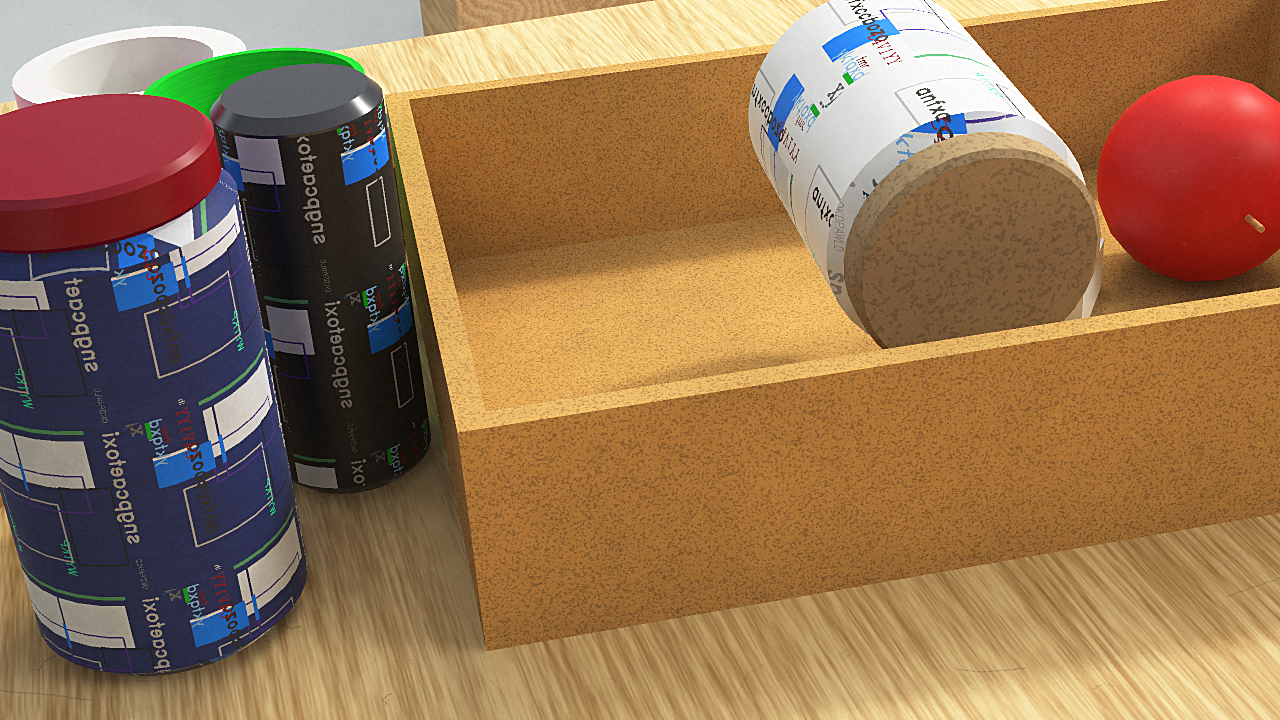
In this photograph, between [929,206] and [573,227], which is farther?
[573,227]

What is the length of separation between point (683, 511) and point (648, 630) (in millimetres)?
40

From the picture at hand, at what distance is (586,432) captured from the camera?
1.642 feet

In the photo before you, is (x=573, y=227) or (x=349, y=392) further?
(x=573, y=227)

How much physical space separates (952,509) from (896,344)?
0.178 feet

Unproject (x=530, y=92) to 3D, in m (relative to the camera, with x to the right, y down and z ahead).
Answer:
(-0.043, -0.105, 0.718)

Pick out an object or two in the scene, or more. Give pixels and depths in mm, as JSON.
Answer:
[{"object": "can", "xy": [328, 271], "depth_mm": 562}]

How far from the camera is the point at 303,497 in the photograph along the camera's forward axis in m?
0.61

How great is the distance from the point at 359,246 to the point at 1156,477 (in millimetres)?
252

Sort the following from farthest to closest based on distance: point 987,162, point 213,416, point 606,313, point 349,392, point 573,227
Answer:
point 573,227, point 606,313, point 349,392, point 987,162, point 213,416

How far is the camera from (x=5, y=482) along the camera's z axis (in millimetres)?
504

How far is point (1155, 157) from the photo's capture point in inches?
25.70

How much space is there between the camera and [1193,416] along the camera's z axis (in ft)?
1.77

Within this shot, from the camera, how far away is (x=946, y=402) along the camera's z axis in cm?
52.0

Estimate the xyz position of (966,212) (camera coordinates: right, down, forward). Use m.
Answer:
(0.096, -0.043, 0.537)

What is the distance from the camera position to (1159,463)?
0.55 metres

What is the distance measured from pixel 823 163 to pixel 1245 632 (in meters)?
0.19

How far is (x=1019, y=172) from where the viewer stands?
0.53m
